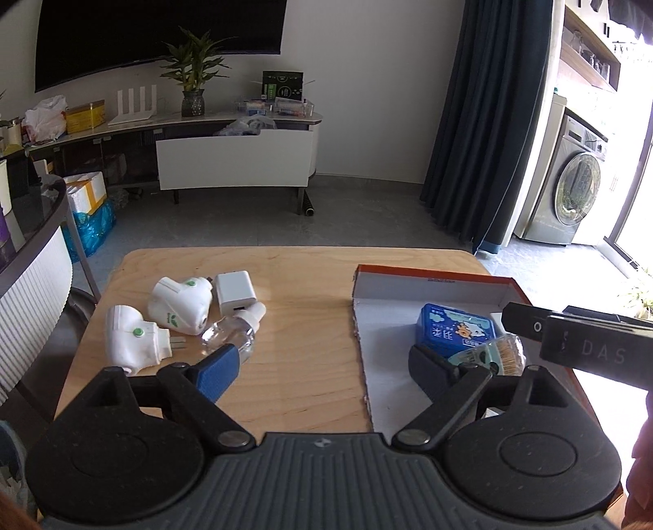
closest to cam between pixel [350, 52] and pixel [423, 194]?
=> pixel [350, 52]
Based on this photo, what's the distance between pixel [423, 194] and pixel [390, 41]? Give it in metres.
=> about 0.85 m
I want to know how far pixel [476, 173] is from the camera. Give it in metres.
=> about 1.16 m
